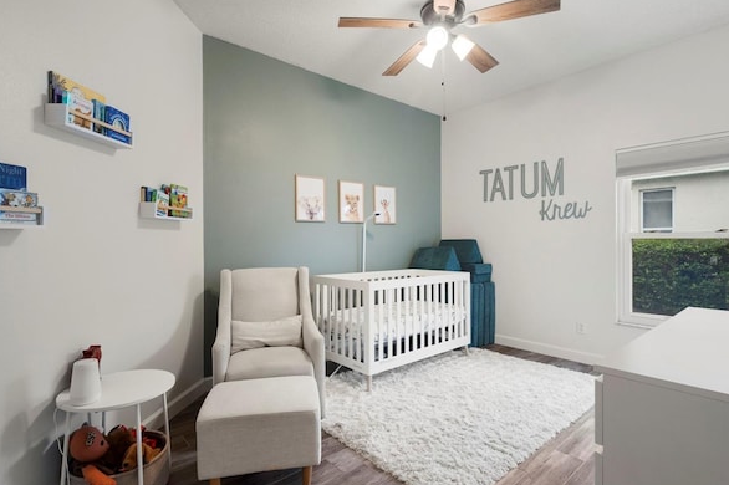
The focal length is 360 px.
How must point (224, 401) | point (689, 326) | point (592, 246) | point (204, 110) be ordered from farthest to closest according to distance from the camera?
1. point (592, 246)
2. point (204, 110)
3. point (224, 401)
4. point (689, 326)

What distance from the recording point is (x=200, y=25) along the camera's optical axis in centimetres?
252

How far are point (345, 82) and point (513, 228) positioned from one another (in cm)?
229

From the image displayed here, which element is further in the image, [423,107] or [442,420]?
[423,107]

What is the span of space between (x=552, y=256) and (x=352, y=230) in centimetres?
199

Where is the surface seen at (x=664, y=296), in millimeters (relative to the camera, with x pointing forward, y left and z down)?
(2974, -2489, 448)

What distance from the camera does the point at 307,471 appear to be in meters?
1.63

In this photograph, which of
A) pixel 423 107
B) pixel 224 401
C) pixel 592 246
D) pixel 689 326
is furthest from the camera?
pixel 423 107

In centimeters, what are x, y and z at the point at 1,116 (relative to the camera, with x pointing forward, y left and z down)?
(127, 131, -46)

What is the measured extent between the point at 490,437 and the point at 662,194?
8.24ft

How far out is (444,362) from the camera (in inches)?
128

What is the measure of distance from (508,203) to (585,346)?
5.08 feet

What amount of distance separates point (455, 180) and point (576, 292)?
1785mm

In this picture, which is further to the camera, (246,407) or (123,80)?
(123,80)

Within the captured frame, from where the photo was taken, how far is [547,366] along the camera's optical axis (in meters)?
3.16

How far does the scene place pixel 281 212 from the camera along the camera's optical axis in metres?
3.10

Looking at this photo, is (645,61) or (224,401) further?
(645,61)

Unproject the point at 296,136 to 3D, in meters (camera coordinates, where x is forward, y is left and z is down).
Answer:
(3.18, 0.61, -0.96)

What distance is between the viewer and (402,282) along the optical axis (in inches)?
116

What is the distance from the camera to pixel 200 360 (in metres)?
2.67

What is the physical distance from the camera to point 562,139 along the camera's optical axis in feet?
11.2

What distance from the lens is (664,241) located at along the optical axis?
9.72 ft

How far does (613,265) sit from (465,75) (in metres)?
2.15
